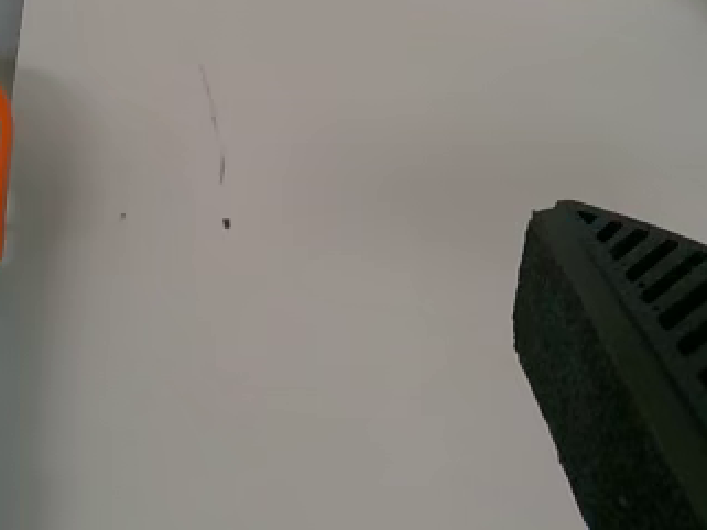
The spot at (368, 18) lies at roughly 554 millimetres from the camera.
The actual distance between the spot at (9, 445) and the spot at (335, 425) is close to 161 millimetres.
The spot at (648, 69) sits 573 millimetres from the camera.
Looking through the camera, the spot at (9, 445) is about 418 millimetres away.
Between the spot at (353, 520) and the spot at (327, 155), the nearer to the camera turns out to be the spot at (353, 520).
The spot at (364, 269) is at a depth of 484 millimetres.
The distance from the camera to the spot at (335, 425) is 448 millimetres.
